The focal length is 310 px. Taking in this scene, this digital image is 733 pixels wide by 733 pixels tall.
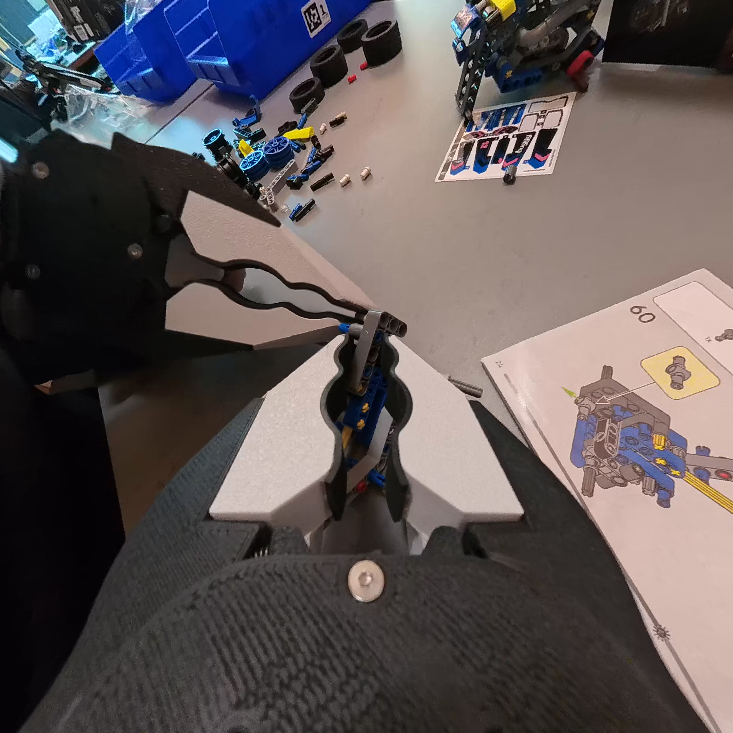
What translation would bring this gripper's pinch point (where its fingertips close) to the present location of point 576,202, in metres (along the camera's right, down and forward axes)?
(0.124, -0.082, 0.029)

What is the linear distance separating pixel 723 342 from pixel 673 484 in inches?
2.52

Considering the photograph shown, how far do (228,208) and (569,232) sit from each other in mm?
181

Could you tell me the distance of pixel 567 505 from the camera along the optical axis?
0.065 m

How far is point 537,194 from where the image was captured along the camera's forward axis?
0.195 meters

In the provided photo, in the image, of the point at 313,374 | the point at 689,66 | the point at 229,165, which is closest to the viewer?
the point at 313,374

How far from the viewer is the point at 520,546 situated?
58 millimetres

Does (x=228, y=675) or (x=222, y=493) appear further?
(x=222, y=493)

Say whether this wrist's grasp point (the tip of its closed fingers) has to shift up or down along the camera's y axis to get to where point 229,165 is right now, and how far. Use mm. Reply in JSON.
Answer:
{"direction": "up", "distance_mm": 198}

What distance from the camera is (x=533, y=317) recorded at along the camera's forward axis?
0.161 metres

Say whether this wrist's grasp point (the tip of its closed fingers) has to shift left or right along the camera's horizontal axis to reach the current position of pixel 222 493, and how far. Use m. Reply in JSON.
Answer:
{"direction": "left", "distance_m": 0.031}

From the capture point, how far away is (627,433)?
0.124 m

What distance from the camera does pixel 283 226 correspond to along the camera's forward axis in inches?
5.72

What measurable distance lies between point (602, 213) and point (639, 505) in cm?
15.2

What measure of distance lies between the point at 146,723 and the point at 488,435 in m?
0.078

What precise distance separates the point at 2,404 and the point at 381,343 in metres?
0.243

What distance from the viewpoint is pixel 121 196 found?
0.424 feet

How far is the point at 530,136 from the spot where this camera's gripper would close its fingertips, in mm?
201

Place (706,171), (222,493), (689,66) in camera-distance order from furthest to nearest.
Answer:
(689,66) > (706,171) > (222,493)

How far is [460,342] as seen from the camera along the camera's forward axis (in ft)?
0.558

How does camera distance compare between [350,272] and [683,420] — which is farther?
[350,272]

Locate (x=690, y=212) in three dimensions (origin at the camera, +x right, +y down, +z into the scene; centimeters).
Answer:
(16.3, -7.7, 15.4)

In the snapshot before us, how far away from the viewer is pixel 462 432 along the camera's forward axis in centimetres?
8.2

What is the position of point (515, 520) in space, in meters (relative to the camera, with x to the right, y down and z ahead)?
(0.031, 0.031, 0.063)

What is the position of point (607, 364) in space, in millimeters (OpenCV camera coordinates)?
(108, -1, 138)

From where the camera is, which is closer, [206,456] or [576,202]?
[206,456]

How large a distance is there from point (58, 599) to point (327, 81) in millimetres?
534
